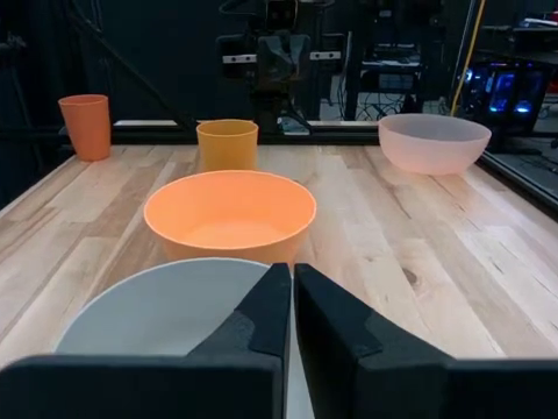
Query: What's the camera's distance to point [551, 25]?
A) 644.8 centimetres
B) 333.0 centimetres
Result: B)
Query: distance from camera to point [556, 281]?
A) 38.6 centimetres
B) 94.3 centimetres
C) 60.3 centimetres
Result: A)
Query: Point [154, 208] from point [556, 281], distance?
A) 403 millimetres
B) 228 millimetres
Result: A)
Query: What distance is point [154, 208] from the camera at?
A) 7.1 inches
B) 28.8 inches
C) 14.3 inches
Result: C)
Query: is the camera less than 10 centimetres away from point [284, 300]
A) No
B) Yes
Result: B)
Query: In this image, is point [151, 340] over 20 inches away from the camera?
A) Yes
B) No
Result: B)
